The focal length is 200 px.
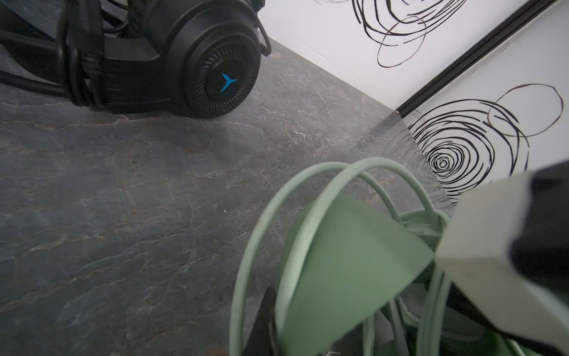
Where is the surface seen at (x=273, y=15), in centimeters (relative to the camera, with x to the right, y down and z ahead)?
(-1.8, -30.9, 39.6)

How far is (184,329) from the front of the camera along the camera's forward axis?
4.75 inches

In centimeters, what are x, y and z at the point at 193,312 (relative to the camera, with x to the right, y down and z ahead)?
(-5.7, 7.8, 12.7)

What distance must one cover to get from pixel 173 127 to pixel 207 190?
64mm

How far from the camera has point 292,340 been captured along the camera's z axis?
6.4cm

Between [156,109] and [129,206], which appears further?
[156,109]

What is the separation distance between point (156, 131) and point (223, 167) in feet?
0.20

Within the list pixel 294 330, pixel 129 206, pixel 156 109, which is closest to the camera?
pixel 294 330

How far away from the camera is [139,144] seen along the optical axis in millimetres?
157

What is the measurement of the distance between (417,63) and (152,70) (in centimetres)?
68.0

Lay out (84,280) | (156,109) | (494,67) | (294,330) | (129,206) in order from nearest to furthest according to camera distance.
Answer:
(294,330) → (84,280) → (129,206) → (156,109) → (494,67)

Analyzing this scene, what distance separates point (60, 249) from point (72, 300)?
0.03 meters

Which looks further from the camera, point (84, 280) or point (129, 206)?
point (129, 206)

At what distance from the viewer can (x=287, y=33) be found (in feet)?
1.40

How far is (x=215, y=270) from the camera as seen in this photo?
14.5 cm

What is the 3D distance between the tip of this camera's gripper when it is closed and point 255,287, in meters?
0.07

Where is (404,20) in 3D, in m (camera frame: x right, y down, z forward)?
(0.282, -0.347, 0.459)

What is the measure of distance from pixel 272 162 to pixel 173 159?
0.333 ft

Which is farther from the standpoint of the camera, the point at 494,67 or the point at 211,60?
the point at 494,67

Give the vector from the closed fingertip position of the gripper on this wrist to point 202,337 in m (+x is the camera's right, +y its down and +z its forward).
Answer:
(-0.049, 0.040, 0.030)

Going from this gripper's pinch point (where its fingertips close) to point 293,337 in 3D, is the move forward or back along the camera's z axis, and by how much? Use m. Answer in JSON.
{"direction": "back", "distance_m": 0.030}

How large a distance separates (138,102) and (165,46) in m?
0.04

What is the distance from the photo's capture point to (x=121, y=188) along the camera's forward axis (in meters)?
0.14

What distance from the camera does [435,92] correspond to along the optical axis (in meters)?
0.63

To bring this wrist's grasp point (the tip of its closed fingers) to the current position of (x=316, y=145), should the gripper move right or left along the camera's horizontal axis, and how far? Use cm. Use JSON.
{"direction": "right", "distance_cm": 5.1}

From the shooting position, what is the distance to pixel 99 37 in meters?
0.10

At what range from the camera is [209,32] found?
130mm
